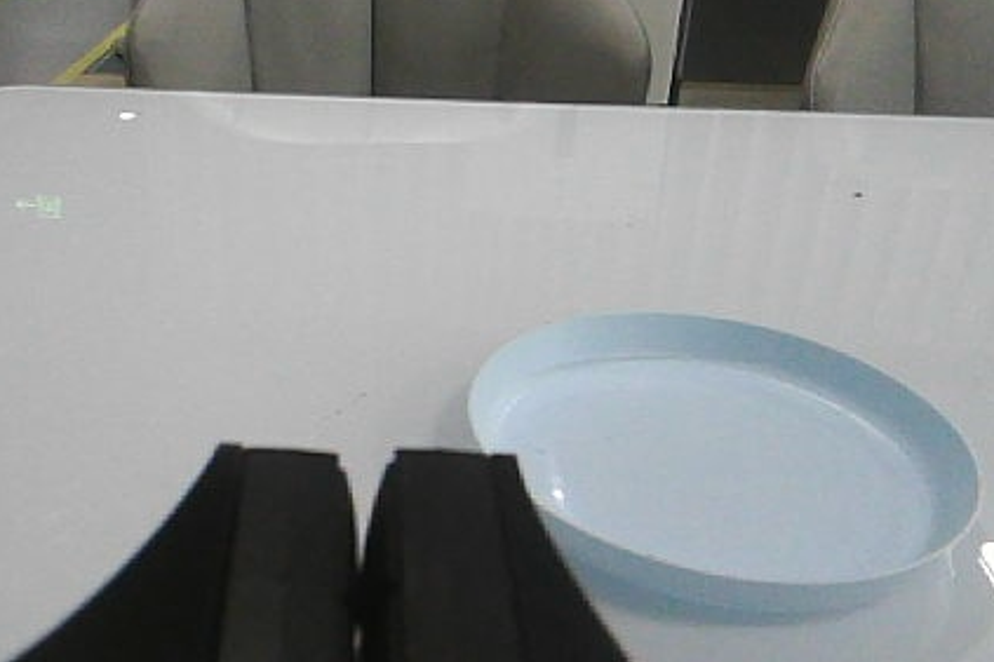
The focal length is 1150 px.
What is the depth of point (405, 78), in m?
1.145
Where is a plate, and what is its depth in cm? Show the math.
Pixel: (724, 463)
Opposite edges: (470, 400), (969, 524)
Span in pixels = sqrt((969 - 470)^2 + (524 - 400)^2) = 514 px
True span: about 18.4 cm
Depth = focal length * true span / span in pixels = 1150 * 18.4 / 514 = 41.2 cm
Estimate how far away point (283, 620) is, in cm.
8.7
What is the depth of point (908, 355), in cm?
53.3
